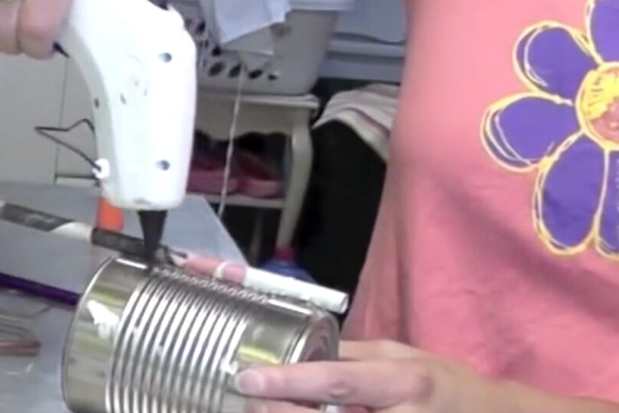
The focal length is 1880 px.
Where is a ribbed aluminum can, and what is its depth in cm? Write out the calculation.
Pixel: (183, 354)
Opposite edges: (65, 352), (334, 357)
Span in pixels = √((334 − 65)² + (357 − 352)²) = 269 px
Actual span ≈ 11.0 cm
Distance from the camera = focal length × actual span ÷ span in pixels = 1880 × 11.0 ÷ 269 = 76.9 cm
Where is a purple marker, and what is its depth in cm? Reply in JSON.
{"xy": [21, 285], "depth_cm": 97.3}
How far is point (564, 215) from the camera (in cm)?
86.9
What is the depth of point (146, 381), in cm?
76.5
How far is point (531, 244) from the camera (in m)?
0.870
